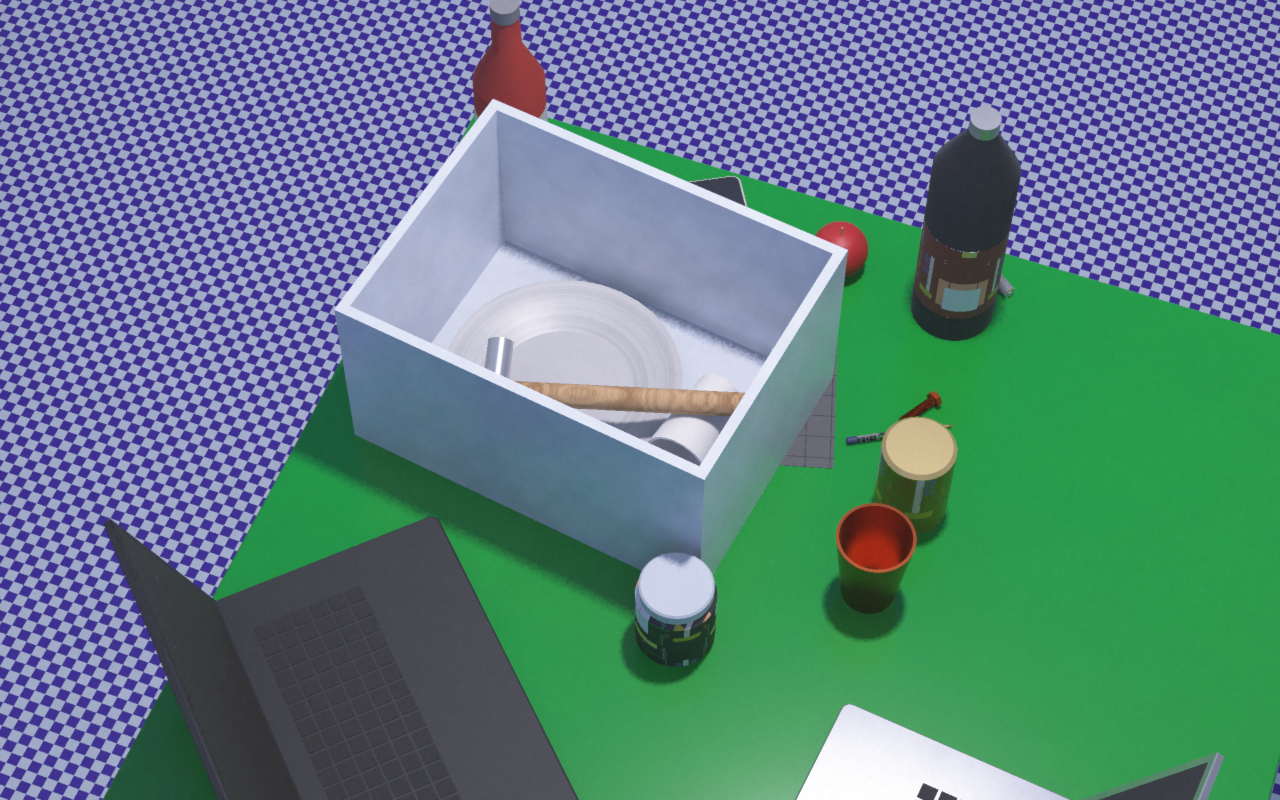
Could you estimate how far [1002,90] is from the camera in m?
4.01

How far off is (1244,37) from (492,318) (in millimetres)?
1868

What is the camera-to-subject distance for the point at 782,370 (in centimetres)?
242.8

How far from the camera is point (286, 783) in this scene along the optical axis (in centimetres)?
235.3

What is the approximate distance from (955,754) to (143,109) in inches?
81.59

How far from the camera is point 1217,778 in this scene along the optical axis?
240.1cm

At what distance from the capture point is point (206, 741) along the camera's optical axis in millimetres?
2189

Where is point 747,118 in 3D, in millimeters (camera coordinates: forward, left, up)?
(3978, -168, 441)

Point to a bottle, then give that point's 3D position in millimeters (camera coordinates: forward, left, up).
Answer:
(965, 230), at (2523, -323, 168)

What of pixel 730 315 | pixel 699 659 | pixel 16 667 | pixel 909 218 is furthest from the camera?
pixel 909 218

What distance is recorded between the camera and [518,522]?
8.381 ft

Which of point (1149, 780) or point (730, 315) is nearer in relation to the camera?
point (1149, 780)

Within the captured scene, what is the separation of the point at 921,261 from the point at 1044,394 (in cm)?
19.1

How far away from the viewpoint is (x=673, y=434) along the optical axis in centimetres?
253.3

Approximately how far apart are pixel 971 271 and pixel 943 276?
3.2 centimetres

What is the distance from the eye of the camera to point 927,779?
2386mm

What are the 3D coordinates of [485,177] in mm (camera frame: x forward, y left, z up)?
(2616, 159, 229)

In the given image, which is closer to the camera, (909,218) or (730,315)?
(730,315)

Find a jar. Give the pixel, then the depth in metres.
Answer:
(675, 609), 2.388 metres
